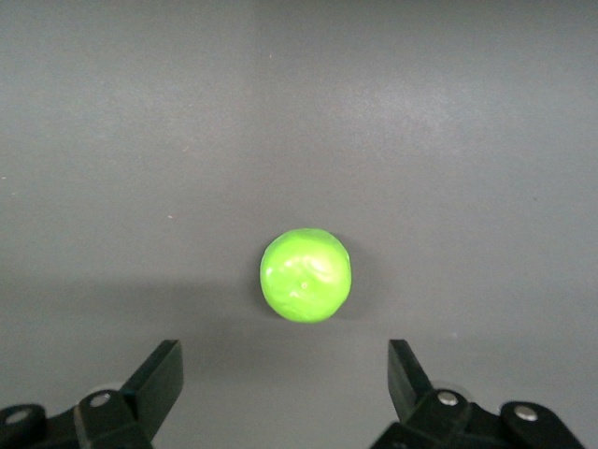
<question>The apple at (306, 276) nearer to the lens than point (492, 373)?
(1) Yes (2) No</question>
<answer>1</answer>
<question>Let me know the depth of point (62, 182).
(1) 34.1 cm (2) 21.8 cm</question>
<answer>1</answer>
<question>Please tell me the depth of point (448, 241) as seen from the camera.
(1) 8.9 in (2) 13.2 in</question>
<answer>2</answer>
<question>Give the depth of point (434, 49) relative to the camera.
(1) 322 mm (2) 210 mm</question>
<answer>1</answer>
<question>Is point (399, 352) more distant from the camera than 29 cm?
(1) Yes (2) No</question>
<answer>2</answer>
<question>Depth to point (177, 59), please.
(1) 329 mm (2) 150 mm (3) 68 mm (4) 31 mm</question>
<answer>1</answer>
